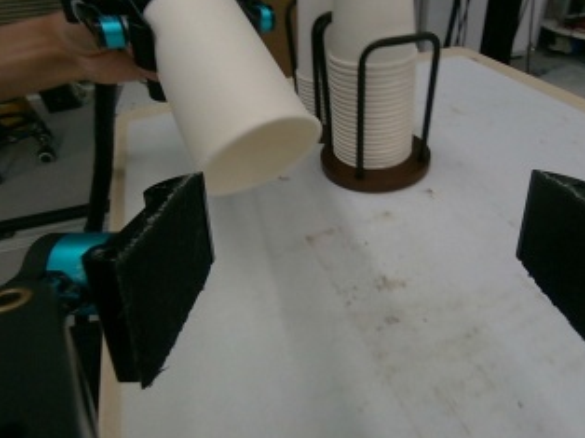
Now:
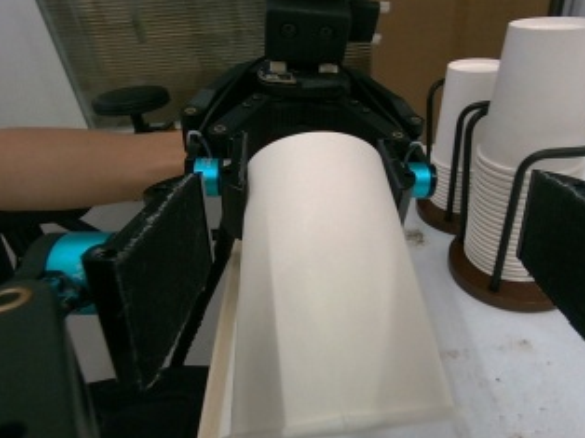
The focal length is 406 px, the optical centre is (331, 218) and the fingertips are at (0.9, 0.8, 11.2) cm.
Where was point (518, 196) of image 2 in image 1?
[363, 87]
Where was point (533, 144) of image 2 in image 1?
[369, 38]
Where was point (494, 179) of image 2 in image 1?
[343, 76]
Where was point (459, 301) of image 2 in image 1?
[332, 193]
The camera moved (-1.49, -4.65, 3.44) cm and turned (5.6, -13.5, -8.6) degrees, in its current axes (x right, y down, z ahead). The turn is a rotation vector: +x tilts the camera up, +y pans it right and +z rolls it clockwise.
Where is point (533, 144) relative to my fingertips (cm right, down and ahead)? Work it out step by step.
In image 1: (369, 38)
Lens distortion: small
With the camera's turn undone = (369, 38) rotated by (-5.6, 13.5, 8.6) degrees = (491, 90)
Shift in y = 90 - 144 = -54 px
Pixels from centre = 90 - 218 = -128 px
Depth = (focal length · move down - pixels from centre · move ahead) / shift = (406 · (-4.65) - (-128) · 3.44) / (-54) = (-1887.9 - (-440.32)) / (-54) = -1447.58 / (-54) = 26.8 cm
Right of the camera ≈ 13.4 cm
Down from the camera ≈ -5.0 cm
Offset = (right, down, depth) - fingertips = (13.4, -5.0, 26.8) - (0.9, 0.8, 11.2) = (12.5, -5.8, 15.6) cm
Is that point where the fingertips would close? no
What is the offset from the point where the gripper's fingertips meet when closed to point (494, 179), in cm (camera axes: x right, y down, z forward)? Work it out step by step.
In image 1: (343, 76)
Lens distortion: small
With the camera's turn undone = (343, 76) rotated by (-5.6, 13.5, 8.6) degrees = (458, 125)
Shift in y = 125 - 179 = -54 px
Pixels from centre = 125 - 218 = -93 px
Depth = (focal length · move down - pixels from centre · move ahead) / shift = (406 · (-4.65) - (-93) · 3.44) / (-54) = (-1887.9 - (-319.92)) / (-54) = -1567.98 / (-54) = 29.0 cm
Right of the camera = (x - centre x) · depth / focal length = (494 - 331) · 29.0 / 406 = 11.6 cm
Down from the camera = (y - centre y) · depth / focal length = (179 - 218) · 29.0 / 406 = -2.8 cm
Offset = (right, down, depth) - fingertips = (11.6, -2.8, 29.0) - (0.9, 0.8, 11.2) = (10.7, -3.6, 17.8) cm
Is that point where the fingertips would close? no
